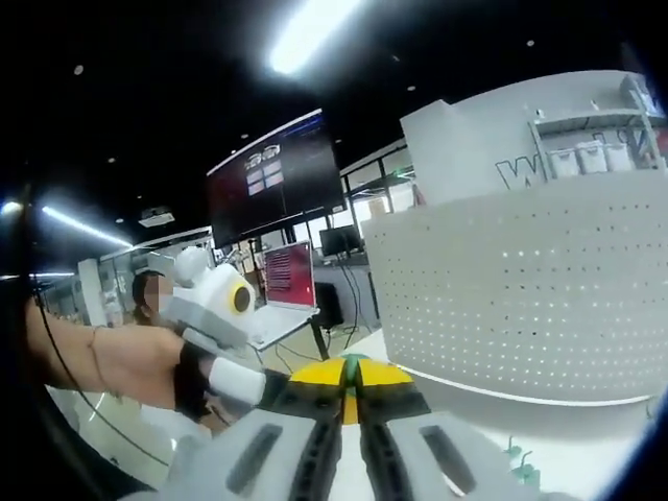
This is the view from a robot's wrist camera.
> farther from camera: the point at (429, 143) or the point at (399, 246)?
Probably the point at (429, 143).
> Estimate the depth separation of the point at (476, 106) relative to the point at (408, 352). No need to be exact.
Roughly 149 cm.
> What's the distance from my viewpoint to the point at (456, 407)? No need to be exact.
Depth: 31 cm.
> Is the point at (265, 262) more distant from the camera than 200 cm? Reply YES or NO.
NO
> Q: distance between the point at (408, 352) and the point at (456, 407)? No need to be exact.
Estimated: 18 cm.
